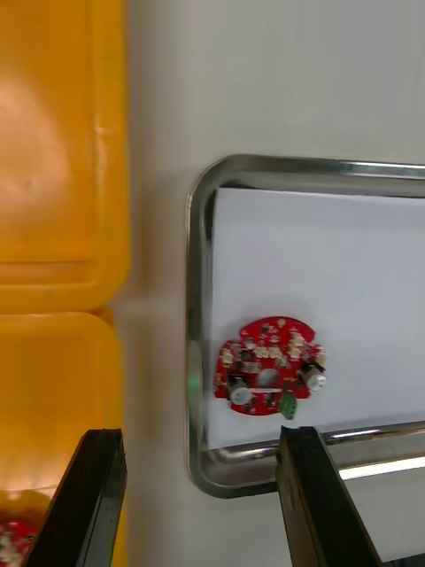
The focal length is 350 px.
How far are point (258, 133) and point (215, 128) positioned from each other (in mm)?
34

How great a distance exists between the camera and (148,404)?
0.886 feet

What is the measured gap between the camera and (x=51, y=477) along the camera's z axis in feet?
0.85

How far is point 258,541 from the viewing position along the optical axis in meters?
0.31

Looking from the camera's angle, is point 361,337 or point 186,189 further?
point 361,337

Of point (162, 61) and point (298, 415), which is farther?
point (298, 415)

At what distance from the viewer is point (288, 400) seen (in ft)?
0.95

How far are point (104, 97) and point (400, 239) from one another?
0.865ft

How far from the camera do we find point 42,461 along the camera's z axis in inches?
10.07

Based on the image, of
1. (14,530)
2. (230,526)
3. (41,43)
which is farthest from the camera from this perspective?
(230,526)

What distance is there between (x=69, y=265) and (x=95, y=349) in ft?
0.24

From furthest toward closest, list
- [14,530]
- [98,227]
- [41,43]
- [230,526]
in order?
1. [230,526]
2. [14,530]
3. [41,43]
4. [98,227]

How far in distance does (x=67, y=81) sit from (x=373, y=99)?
23.5 cm

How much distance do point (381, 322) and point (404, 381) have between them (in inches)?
2.63

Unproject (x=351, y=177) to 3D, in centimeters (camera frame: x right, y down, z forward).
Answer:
(10.6, -7.1, 25.1)

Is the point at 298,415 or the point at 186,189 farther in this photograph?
the point at 298,415

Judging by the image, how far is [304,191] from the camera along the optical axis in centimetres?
27.5

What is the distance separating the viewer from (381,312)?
308 millimetres

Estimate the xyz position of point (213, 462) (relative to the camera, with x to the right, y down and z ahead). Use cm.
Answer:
(0.8, 15.3, 28.2)

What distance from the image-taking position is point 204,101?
0.25 metres

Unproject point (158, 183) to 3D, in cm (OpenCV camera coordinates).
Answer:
(-3.3, -6.6, 25.0)

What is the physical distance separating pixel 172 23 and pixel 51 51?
83 mm

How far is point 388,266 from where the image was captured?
304mm
